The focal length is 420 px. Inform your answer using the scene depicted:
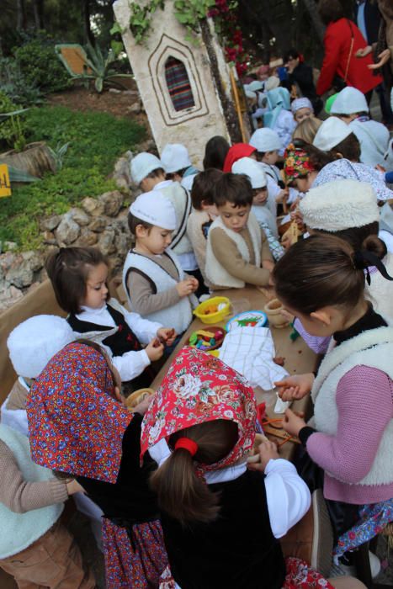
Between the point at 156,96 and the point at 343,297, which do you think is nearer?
the point at 343,297

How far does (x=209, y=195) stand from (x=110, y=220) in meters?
2.88

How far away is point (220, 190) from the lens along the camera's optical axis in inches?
117

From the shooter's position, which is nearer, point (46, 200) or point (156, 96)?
point (46, 200)

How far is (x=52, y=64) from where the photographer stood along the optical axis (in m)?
9.10

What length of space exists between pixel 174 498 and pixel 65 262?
1.69 m

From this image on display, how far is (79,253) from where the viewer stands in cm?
249

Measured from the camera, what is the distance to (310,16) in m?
11.6

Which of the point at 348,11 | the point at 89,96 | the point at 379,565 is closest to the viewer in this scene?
the point at 379,565

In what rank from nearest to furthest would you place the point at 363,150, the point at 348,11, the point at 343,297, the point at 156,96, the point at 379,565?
the point at 343,297
the point at 379,565
the point at 363,150
the point at 156,96
the point at 348,11

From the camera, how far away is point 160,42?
6.48 meters

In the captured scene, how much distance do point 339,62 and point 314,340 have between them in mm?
5377

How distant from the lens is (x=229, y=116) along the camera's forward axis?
700cm

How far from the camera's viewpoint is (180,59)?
660 centimetres

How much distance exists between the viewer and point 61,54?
8.85 metres

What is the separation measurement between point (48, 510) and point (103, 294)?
3.89 feet

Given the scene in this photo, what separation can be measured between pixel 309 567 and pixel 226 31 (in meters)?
7.78

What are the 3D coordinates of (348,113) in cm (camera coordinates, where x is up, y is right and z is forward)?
(187, 157, 429)

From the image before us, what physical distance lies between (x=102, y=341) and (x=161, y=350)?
374 mm

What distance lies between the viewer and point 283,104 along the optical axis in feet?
25.0

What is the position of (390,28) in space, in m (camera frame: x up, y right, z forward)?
(2.88, 2.09, 4.50)

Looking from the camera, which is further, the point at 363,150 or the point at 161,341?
the point at 363,150

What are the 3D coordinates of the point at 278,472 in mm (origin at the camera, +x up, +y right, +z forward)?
(-641, 297, 1498)
